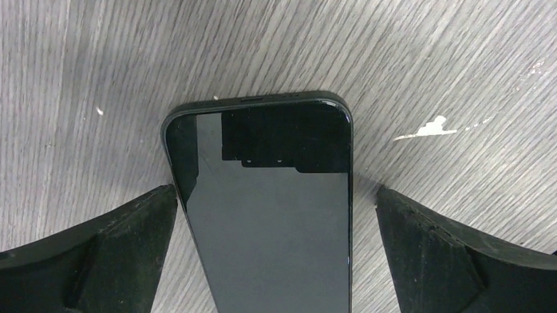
### Are the gripper and the phone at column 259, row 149 aligned to within 1 cm?
Nope

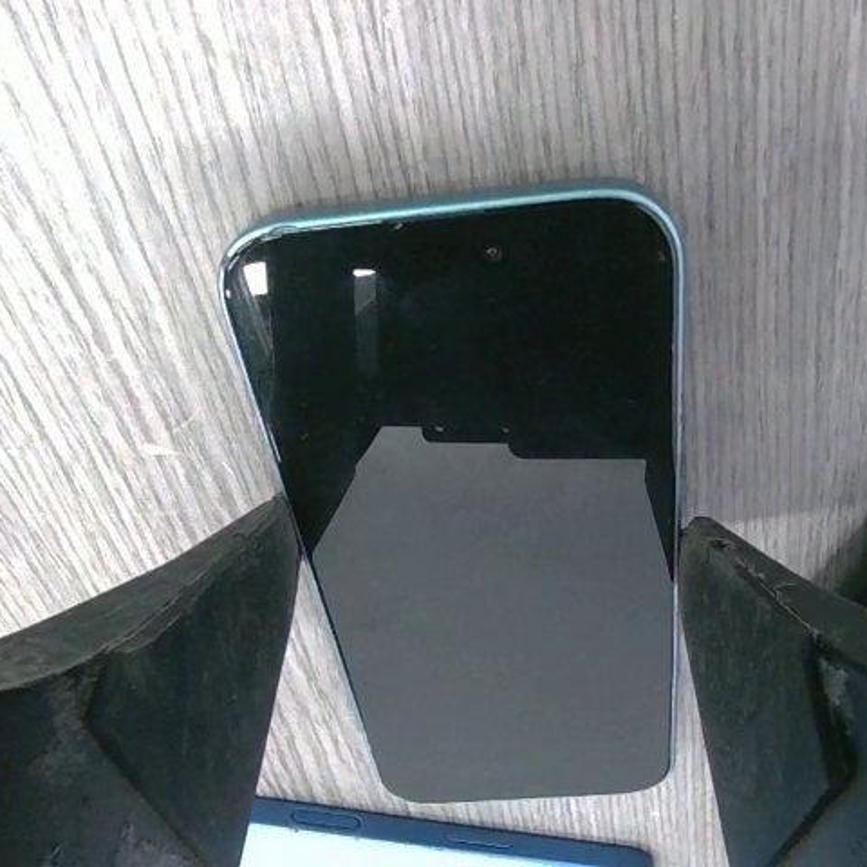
### Are the gripper and the teal phone at column 452, row 326 aligned to within 1.8 cm?
Nope

